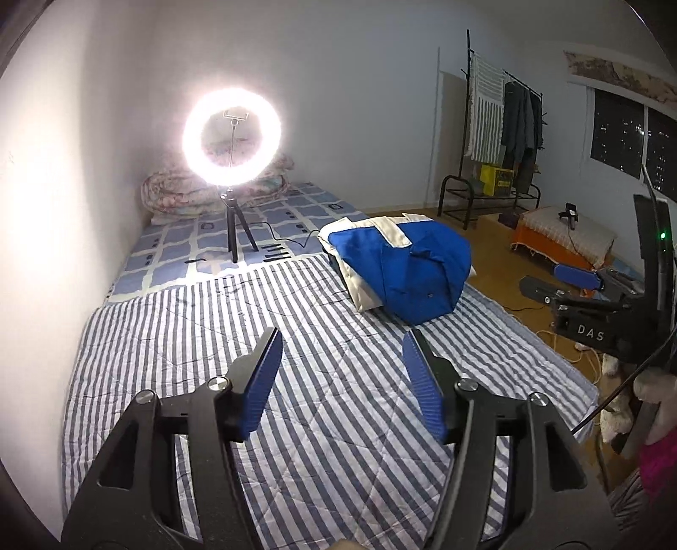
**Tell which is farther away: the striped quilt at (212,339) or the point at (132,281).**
The point at (132,281).

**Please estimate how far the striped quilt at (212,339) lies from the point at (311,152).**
142.6 centimetres.

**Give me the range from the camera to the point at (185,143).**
54.8 centimetres.

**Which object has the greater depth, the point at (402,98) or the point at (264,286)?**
The point at (402,98).

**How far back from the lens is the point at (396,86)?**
163.2 centimetres.

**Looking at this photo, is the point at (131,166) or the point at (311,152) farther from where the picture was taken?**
The point at (311,152).

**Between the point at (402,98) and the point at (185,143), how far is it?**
178.2 centimetres.

